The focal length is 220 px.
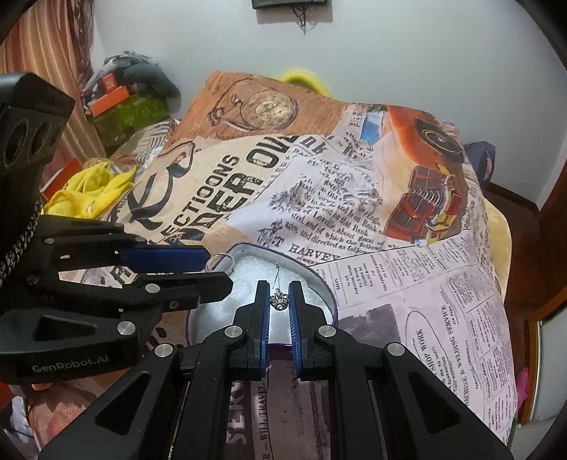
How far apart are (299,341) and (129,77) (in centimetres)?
166.7

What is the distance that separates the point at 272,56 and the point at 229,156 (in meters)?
1.146

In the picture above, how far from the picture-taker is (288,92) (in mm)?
513

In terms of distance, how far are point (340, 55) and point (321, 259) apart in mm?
1216

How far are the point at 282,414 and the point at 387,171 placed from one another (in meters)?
0.353

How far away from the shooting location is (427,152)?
387mm

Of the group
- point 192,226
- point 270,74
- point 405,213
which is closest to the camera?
point 192,226

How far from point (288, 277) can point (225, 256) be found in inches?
2.02

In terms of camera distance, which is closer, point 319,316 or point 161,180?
point 319,316

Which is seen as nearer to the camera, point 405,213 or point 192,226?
point 192,226

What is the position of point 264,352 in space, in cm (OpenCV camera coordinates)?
(-0.6, 4.4, 7.1)

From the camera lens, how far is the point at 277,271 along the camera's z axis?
0.165 meters

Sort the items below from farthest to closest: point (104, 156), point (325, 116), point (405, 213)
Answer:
1. point (104, 156)
2. point (325, 116)
3. point (405, 213)

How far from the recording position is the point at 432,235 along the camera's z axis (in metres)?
0.216

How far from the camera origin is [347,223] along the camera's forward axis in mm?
223

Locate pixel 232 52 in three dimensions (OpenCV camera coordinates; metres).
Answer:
(-0.296, -1.079, 1.005)

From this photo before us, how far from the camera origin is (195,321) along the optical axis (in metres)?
0.134

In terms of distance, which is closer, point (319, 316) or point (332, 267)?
point (319, 316)

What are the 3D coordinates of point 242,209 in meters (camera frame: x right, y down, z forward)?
(-0.040, -0.020, 0.214)

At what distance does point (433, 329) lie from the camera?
134 millimetres

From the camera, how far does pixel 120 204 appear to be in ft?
0.772

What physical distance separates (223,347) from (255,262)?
10.5 cm

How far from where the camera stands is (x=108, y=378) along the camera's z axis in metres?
0.102
